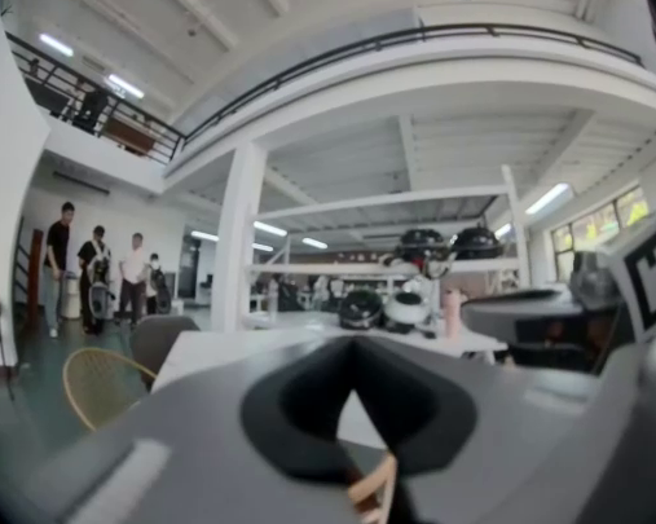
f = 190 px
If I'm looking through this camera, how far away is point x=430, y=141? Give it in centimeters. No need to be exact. 176 cm.
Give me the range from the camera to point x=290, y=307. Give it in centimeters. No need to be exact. 188 cm.
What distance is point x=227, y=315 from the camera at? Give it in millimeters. 1495 mm.
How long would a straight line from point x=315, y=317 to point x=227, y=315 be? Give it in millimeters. 716 mm.
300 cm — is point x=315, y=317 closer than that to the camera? Yes.
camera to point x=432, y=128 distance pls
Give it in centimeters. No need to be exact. 156 cm.
